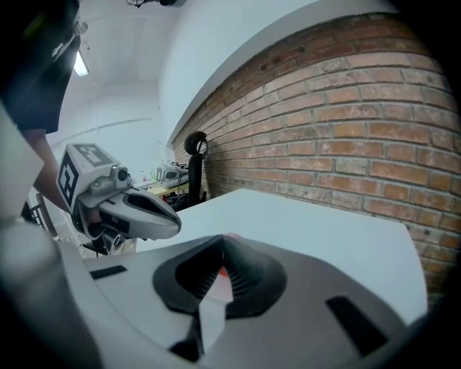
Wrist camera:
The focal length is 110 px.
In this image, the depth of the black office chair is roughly 715 mm.
